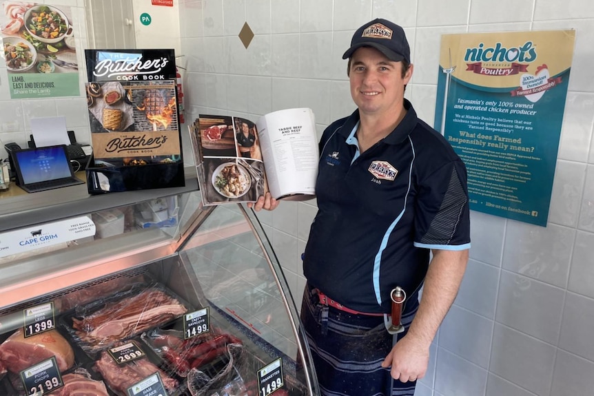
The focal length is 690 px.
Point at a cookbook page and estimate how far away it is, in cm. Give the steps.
Location: (290, 153)
Endpoints: (285, 109), (295, 200)
Span in the image = sqrt((295 - 285)**2 + (200 - 109)**2) = 92 px
True span ~ 23.3 cm
Depth = focal length * true span / span in the image = 690 * 23.3 / 92 = 174.8 cm
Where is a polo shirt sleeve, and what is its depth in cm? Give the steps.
Location: (443, 209)
Endpoints: (439, 248), (449, 162)
Span in the image = sqrt((449 - 439)**2 + (248 - 162)**2) = 87 px
True span ~ 21.6 cm
Depth = focal length * true span / span in the image = 690 * 21.6 / 87 = 171.3 cm
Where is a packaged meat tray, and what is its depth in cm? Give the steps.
Location: (121, 317)
Endpoints: (67, 332), (180, 298)
Span in the image = sqrt((180 - 67)**2 + (332 - 298)**2) = 118 px
True span ~ 29.1 cm
Depth = focal length * true span / span in the image = 690 * 29.1 / 118 = 170.2 cm
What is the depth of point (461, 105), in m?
2.066
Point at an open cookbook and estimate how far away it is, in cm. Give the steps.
Location: (256, 156)
Endpoints: (196, 160), (318, 153)
Span in the image = sqrt((318 - 196)**2 + (160 - 153)**2) = 122 px
True span ~ 30.9 cm
Depth = focal length * true span / span in the image = 690 * 30.9 / 122 = 174.8 cm
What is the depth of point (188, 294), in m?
1.812
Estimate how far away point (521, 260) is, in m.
2.012
